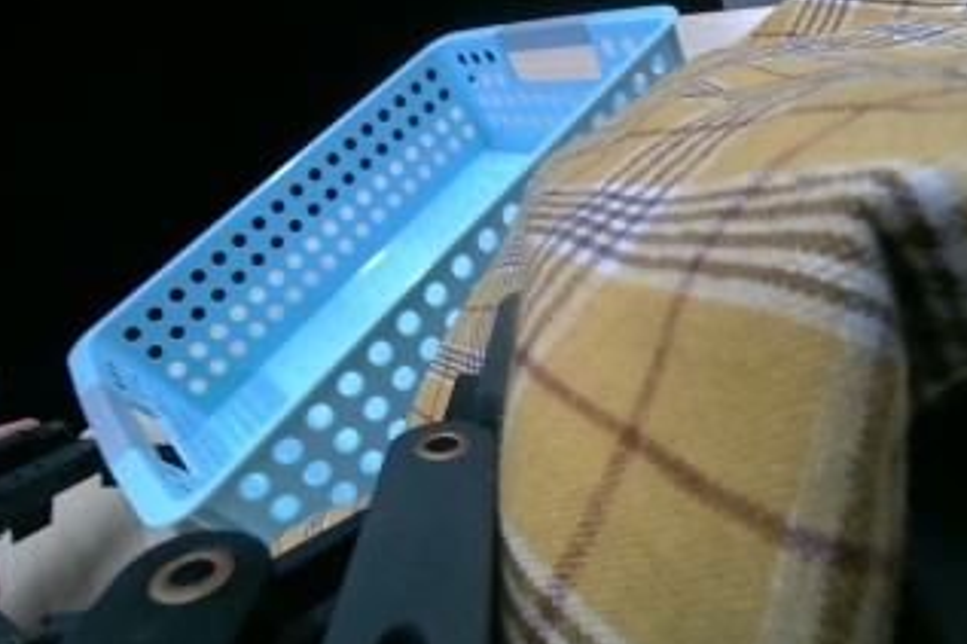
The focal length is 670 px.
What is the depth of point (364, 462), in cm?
24.8
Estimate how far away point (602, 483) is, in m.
0.062
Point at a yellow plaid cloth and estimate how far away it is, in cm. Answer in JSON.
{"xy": [886, 215], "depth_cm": 5.3}
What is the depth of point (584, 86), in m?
0.381
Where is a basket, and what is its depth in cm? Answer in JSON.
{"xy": [248, 373], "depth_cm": 40.3}
